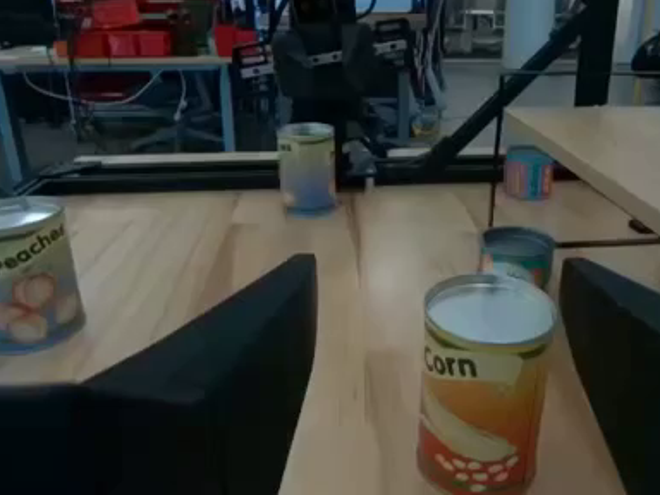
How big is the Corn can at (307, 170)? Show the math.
True span ≈ 10.7 cm
Edge pixels: (307, 124), (307, 213)
Span in pixels = 213 - 124 = 89 px
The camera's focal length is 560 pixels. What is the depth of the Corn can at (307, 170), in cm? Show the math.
Depth = focal length × true span / span in pixels = 560 × 10.7 / 89 = 67.3 cm
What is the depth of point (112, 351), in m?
0.41
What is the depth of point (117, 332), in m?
0.43
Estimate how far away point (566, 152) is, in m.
0.39
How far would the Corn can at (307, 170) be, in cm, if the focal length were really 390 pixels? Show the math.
Depth = focal length × true span / span in pixels = 390 × 10.7 / 89 = 46.9 cm
